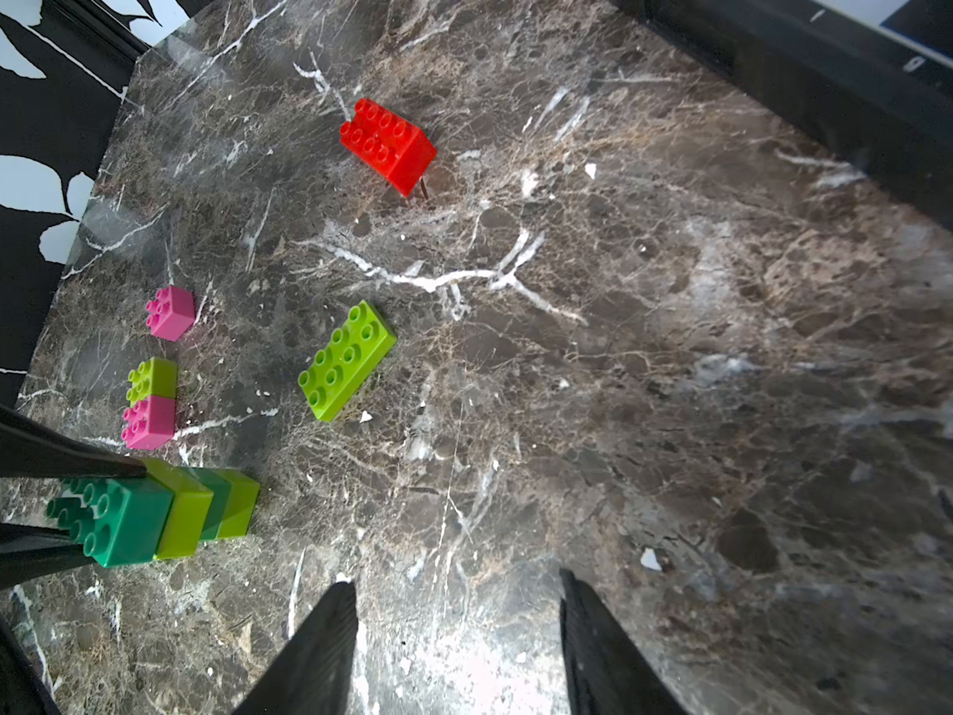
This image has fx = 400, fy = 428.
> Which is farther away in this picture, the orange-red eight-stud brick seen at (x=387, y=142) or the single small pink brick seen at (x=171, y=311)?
The single small pink brick.
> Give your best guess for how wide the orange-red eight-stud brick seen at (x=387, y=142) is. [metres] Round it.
Roughly 0.03 meters.
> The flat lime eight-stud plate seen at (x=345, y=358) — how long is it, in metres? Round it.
Roughly 0.06 meters.
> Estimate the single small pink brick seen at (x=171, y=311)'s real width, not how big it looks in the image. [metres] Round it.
Roughly 0.04 meters.
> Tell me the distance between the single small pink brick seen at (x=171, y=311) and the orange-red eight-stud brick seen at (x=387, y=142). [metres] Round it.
Roughly 0.23 meters.
